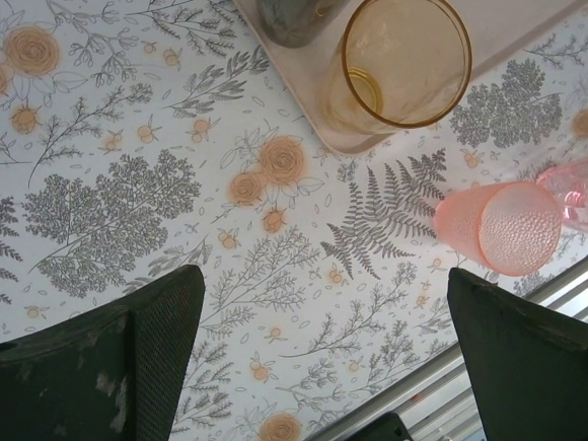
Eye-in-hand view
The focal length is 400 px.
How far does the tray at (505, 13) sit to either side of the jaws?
Approximately 18.1 centimeters to the right.
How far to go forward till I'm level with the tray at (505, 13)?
Approx. 33.9 centimeters.
